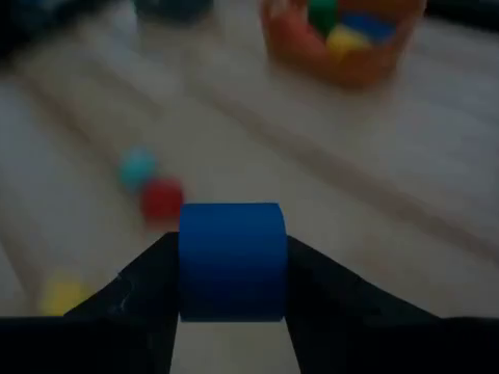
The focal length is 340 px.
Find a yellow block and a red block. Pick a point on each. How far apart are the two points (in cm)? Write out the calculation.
Yellow block: at (345, 41), depth: about 35.8 cm
Red block: at (162, 198), depth: about 29.3 cm
Offset in the image plane: about 25.0 cm
Depth offset = 35.8 - 29.3 = 6.5 cm
Total distance = sqrt(offset in the image plane^2 + depth offset^2) = sqrt(25.0^2 + 6.5^2) = 25.8 cm
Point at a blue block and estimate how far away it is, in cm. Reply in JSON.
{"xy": [377, 29], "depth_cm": 35.8}
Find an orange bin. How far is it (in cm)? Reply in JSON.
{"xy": [357, 71], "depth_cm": 33.6}
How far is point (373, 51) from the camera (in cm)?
31.5
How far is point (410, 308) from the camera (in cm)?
6.2
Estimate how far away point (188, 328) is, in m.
0.243
